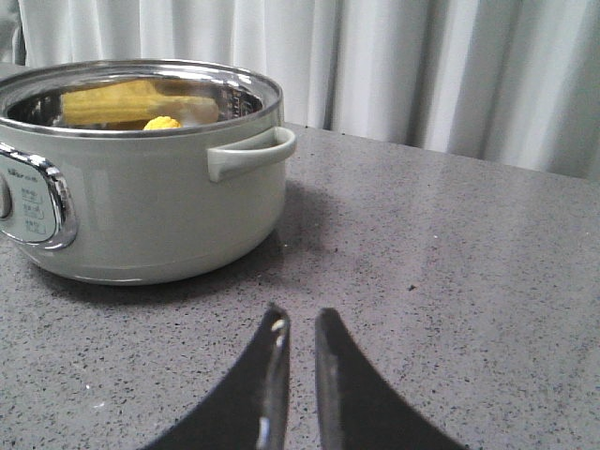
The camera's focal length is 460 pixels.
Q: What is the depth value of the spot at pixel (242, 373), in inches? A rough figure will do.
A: About 3 in.
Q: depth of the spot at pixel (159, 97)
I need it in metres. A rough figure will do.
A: About 0.47 m.
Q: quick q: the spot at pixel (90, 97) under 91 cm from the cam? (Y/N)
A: Y.
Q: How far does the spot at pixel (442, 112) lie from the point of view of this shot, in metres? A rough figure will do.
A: About 0.65 m.
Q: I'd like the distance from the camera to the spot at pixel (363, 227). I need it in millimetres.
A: About 464 mm.
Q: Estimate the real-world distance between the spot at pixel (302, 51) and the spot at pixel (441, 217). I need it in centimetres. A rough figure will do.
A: About 36 cm.
